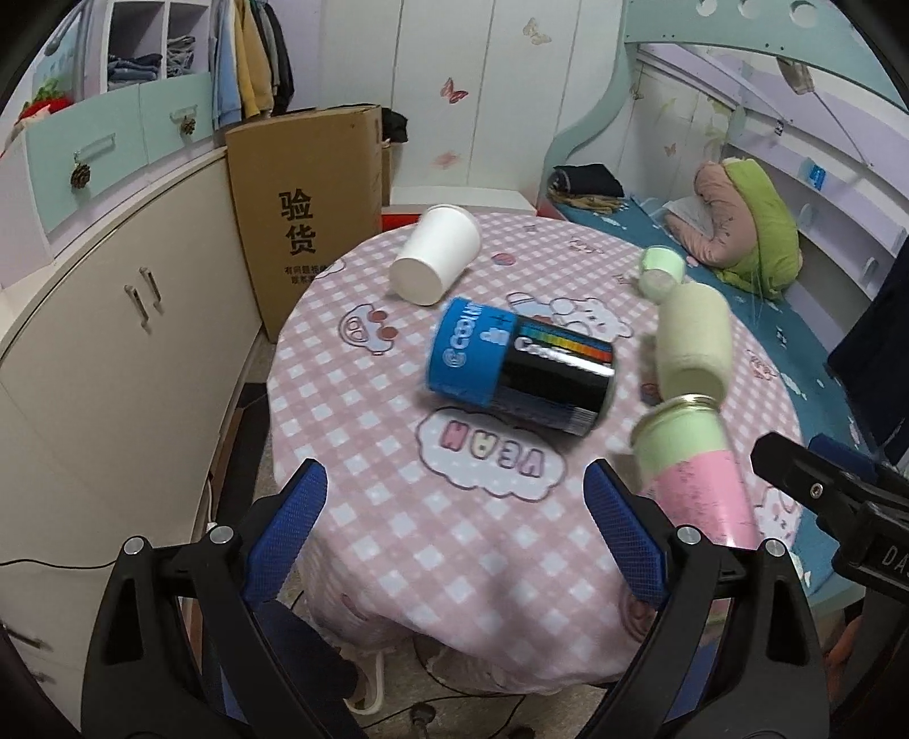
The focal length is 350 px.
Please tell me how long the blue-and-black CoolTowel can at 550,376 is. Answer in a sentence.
I'd guess 10.6 centimetres.
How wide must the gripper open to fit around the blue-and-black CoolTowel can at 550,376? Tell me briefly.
Just about 5.7 centimetres.
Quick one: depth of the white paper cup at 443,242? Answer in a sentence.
I'd estimate 29.8 centimetres.
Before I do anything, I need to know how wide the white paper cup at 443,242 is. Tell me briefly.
5.8 centimetres wide.
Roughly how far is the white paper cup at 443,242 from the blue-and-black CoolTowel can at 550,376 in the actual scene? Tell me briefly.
Around 17.2 centimetres, point to point.
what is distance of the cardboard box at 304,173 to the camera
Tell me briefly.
Maybe 80.6 centimetres.
